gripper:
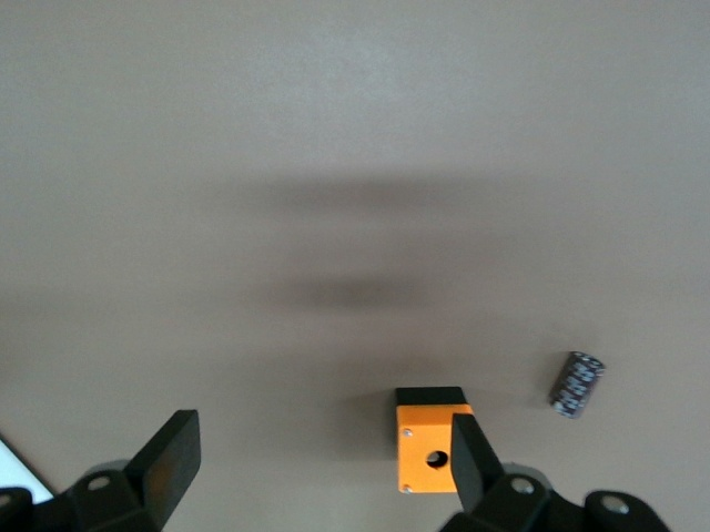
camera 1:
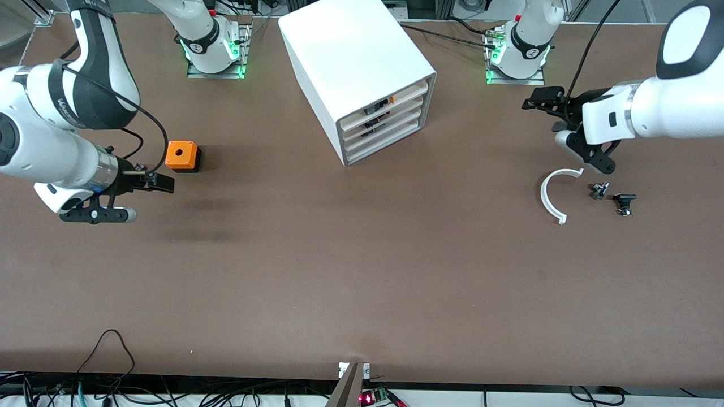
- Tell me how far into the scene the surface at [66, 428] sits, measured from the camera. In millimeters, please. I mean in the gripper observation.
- approx. 469 millimeters
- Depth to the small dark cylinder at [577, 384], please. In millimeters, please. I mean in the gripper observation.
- approx. 419 millimeters
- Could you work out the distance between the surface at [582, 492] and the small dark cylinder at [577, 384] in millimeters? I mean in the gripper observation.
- approx. 167 millimeters
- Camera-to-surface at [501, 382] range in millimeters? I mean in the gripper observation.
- approx. 445 millimeters
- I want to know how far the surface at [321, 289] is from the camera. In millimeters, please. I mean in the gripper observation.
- approx. 415 millimeters
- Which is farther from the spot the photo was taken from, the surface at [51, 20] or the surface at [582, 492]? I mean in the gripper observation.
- the surface at [582, 492]
